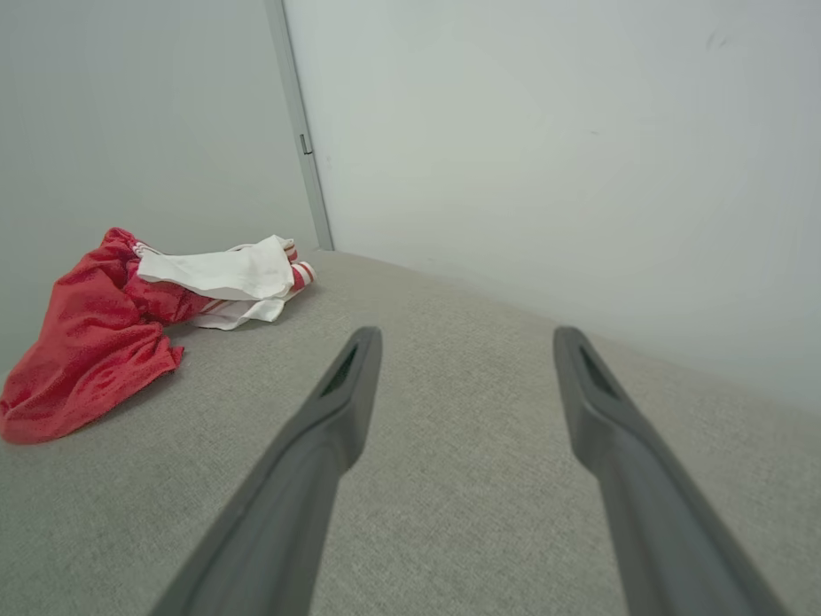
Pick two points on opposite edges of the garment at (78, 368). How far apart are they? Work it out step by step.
Actual size: about 15.5 cm
Endpoints: (19, 442), (149, 283)
Size in the image = sqrt((149 - 19)^2 + (442 - 283)^2) = 205 px
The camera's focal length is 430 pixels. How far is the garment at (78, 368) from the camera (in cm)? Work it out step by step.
Distance = focal length * actual size / size in the image = 430 * 15.5 / 205 = 32.5 cm
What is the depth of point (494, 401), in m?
0.324
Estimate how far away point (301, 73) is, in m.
0.753
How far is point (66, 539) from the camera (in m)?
0.245
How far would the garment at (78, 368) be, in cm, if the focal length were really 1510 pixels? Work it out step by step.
Distance = focal length * actual size / size in the image = 1510 * 15.5 / 205 = 114.2 cm
